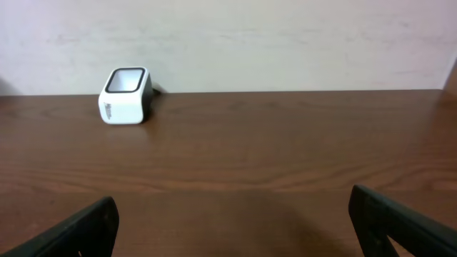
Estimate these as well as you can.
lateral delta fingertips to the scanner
left 20 centimeters
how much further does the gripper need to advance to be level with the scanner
36 centimeters
